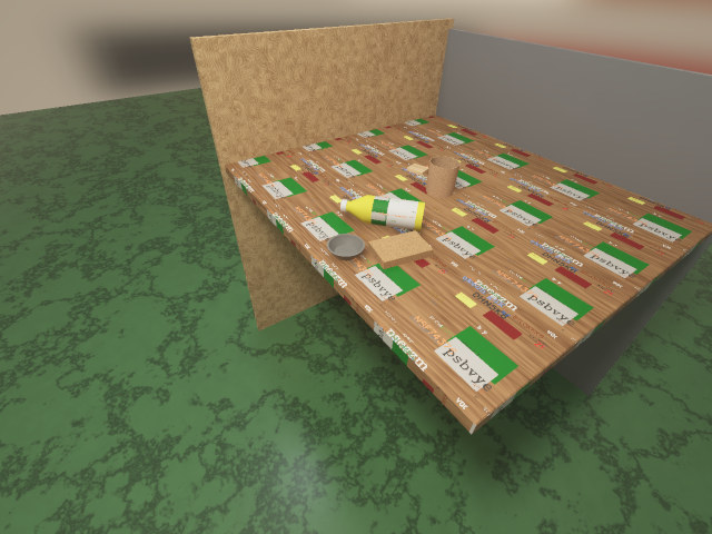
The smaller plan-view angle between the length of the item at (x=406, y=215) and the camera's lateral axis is 13°.
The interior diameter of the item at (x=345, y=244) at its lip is 7.2 centimeters.
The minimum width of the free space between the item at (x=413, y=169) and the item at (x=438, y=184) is 6.1 centimeters.
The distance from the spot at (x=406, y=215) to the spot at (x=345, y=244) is 15.2 centimeters.
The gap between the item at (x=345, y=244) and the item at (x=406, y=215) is 6.5 centimeters.
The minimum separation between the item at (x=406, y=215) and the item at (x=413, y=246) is 0.8 centimeters.
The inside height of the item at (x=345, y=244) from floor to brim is 1.8 centimeters.
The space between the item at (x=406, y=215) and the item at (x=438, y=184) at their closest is 13.0 centimeters.
